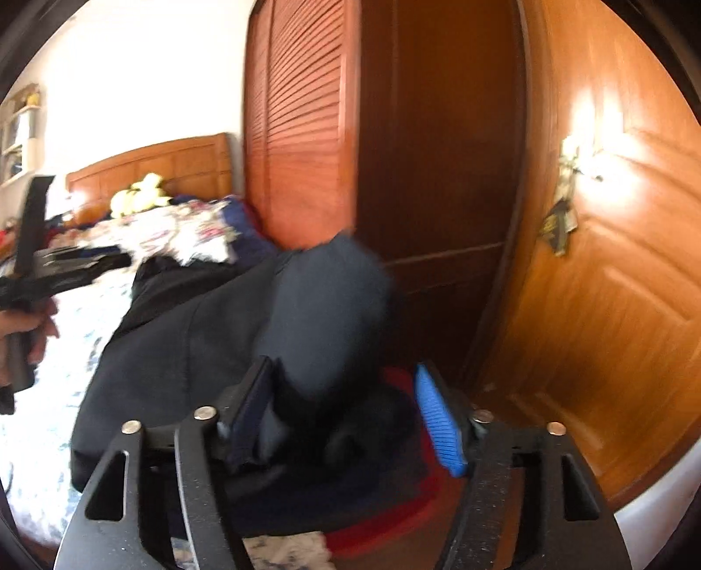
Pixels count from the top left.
the spot at 242,97 observed depth = 1.310 m.
distance the spot at 150,219 to the spot at 552,387 = 2.108 m.
lens-to-spot at 552,387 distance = 0.626 m.
Distance (the spot at 251,219, the spot at 172,457) = 1.289 m.
closest between the spot at 150,219 and the spot at 195,486 = The spot at 195,486.
the spot at 251,219 depth (from camera) = 1.224 m.
distance between the spot at 195,486 and the spot at 242,97 = 1.892 m.
which farther the spot at 172,457 or the spot at 485,347 = The spot at 485,347.
